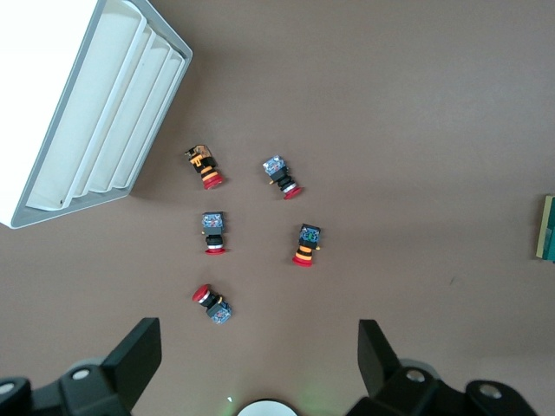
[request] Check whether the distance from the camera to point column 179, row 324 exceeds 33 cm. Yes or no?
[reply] yes
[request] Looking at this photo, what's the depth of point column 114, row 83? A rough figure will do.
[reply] about 40 cm
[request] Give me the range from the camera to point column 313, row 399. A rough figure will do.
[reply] about 71 cm
